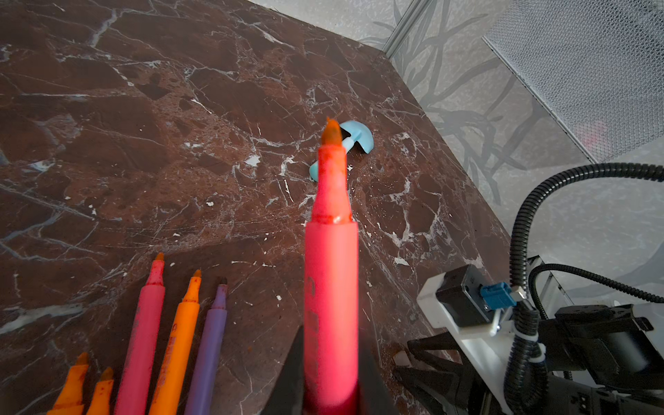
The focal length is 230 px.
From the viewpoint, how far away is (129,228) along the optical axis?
19.6cm

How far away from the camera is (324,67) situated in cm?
50.1

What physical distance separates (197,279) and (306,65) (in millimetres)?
427

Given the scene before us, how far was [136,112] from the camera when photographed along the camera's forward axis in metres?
0.25

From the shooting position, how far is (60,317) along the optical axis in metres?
0.15

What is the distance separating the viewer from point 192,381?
166 millimetres

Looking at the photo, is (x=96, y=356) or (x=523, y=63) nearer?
(x=96, y=356)

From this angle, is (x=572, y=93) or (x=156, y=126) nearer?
(x=156, y=126)

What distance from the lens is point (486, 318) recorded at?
0.522ft

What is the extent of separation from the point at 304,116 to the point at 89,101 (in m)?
0.25

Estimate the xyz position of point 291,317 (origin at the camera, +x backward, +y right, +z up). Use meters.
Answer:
(-0.228, -0.038, -0.102)

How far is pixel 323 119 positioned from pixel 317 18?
369mm

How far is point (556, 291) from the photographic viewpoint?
21.54 inches

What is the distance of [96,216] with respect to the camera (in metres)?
0.19

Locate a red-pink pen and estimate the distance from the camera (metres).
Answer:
(330, 287), 0.059 metres

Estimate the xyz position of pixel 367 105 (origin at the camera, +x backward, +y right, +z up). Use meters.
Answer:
(-0.518, 0.081, 0.210)

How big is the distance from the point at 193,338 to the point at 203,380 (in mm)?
31
